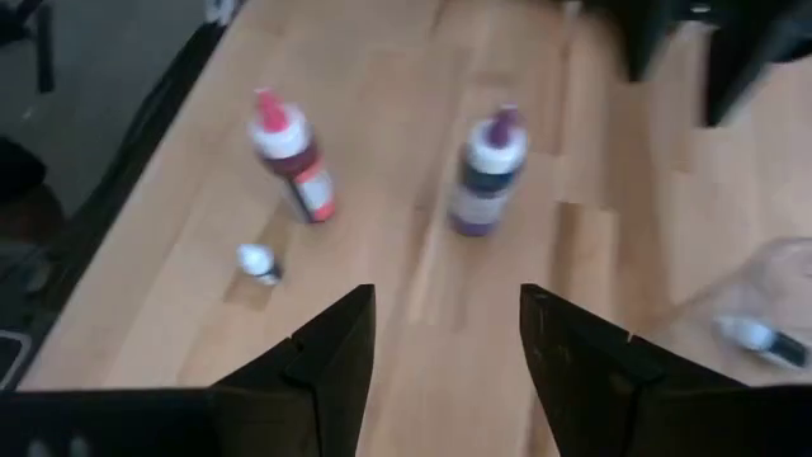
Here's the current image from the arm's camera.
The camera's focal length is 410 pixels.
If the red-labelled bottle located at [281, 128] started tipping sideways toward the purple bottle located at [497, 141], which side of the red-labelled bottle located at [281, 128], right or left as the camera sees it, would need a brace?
right
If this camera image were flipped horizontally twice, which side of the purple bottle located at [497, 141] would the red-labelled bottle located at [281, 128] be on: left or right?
left
